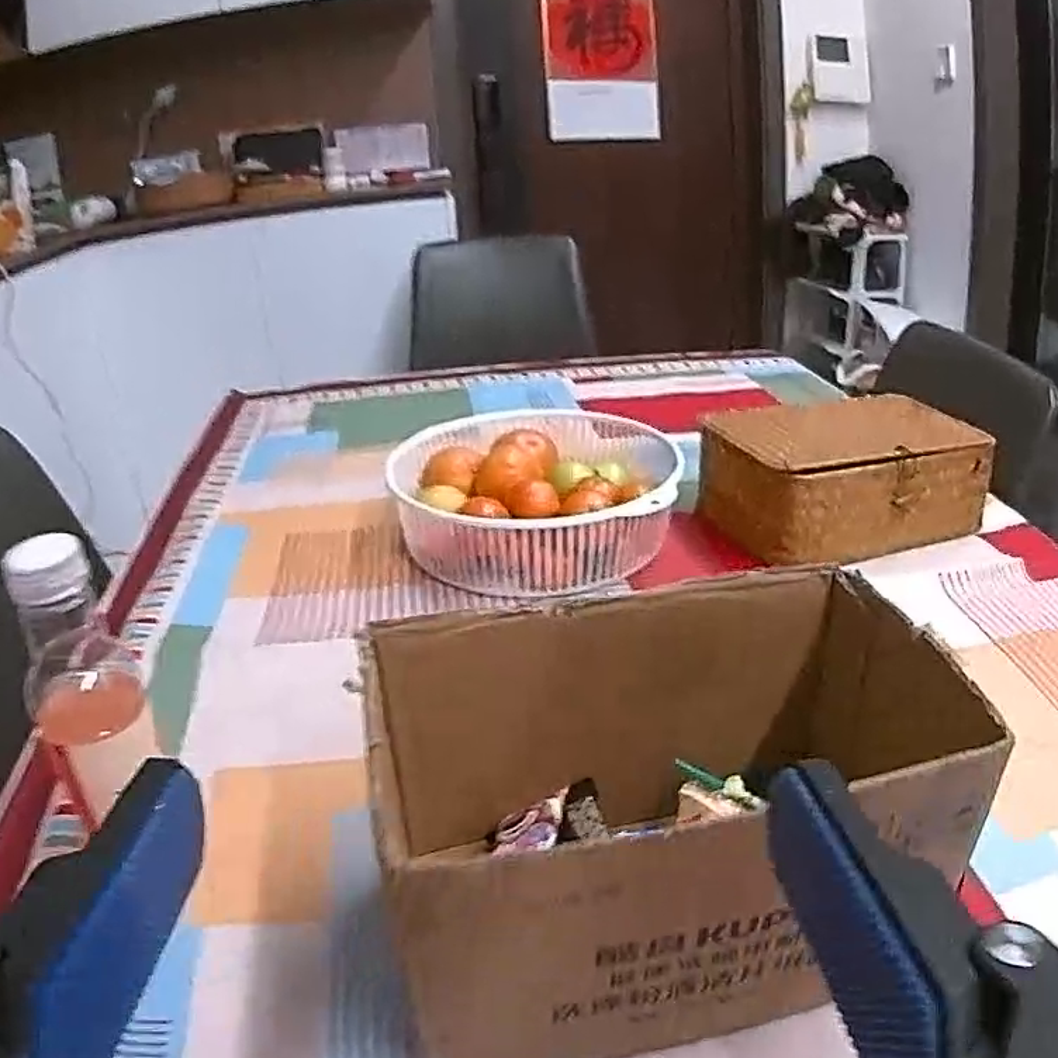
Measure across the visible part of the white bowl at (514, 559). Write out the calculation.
Physical size: about 21.8 cm
Edge pixels: (396, 504), (674, 504)
Size in the image = 674 - 396 = 278 px
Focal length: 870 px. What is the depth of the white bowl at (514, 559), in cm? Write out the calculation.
Distance = focal length * physical size / size in the image = 870 * 21.8 / 278 = 68.2 cm
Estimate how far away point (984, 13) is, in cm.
148.9
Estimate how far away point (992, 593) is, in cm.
63.4
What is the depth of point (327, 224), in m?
1.941
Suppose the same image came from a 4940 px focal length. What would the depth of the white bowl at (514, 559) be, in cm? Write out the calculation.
Distance = focal length * physical size / size in the image = 4940 * 21.8 / 278 = 387.4 cm
